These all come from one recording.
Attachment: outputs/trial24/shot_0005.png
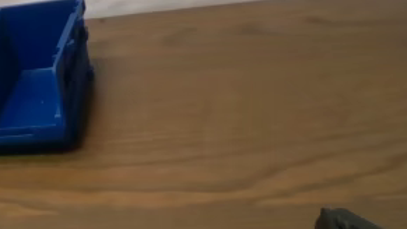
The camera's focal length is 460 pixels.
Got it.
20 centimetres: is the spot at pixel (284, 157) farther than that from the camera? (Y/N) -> Y
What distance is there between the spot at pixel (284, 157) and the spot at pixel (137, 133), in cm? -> 11.9 centimetres
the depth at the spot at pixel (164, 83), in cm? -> 46.1 centimetres
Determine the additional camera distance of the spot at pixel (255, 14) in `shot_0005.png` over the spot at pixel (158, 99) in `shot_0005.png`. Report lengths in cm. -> 14.2 centimetres
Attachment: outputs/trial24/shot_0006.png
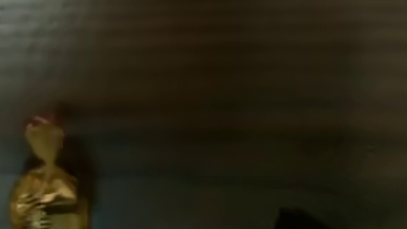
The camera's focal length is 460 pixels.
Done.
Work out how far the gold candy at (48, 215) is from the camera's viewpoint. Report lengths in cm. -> 11.2 centimetres
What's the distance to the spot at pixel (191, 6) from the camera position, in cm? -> 11.8 centimetres
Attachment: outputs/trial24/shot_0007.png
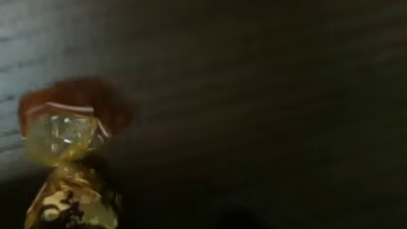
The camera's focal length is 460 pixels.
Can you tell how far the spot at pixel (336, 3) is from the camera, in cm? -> 10.5 centimetres
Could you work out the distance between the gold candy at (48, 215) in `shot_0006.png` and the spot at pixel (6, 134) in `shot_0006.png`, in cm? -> 2.5 centimetres
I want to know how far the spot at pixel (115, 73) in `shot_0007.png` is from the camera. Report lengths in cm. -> 9.8 centimetres
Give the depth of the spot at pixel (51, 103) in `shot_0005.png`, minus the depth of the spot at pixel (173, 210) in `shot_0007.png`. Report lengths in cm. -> 32.6 centimetres
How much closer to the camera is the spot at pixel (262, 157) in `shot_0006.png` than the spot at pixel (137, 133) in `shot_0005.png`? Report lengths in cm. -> 26.1 centimetres
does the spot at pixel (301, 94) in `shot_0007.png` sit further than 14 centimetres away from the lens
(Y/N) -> N
